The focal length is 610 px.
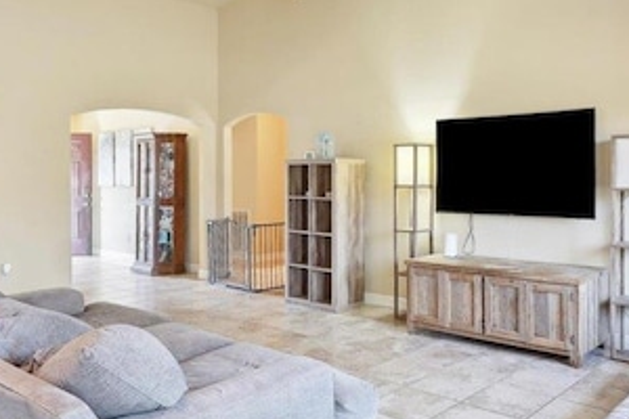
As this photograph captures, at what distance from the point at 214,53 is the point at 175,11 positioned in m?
0.70

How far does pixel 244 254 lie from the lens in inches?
293

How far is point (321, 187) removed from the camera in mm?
6291

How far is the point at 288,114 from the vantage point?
6.96 meters

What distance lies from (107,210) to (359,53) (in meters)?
5.92

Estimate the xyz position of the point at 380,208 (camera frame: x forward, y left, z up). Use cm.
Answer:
(607, -69, 2)

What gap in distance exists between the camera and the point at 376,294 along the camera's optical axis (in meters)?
6.19

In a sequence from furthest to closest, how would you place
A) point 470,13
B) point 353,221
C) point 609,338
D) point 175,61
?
point 175,61 → point 353,221 → point 470,13 → point 609,338

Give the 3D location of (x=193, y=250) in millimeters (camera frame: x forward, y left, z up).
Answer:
(8685, 1563, -532)

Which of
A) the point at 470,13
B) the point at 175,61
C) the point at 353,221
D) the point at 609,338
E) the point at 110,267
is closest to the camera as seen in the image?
the point at 609,338

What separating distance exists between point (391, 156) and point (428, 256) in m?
1.13

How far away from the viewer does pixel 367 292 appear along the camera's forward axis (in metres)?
6.25

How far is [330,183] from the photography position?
6.17 meters

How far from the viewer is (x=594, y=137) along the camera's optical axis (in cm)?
423

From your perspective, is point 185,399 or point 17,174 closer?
point 185,399

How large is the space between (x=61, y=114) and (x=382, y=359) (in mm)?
4390

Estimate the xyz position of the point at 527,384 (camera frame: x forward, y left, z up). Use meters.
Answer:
(3.79, -1.37, -1.11)

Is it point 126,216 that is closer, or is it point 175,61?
point 175,61

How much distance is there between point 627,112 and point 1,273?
5929mm

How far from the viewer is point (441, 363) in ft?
14.1

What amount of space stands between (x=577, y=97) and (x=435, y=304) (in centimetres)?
199

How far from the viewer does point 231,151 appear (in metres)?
8.03

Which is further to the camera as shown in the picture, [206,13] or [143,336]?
[206,13]
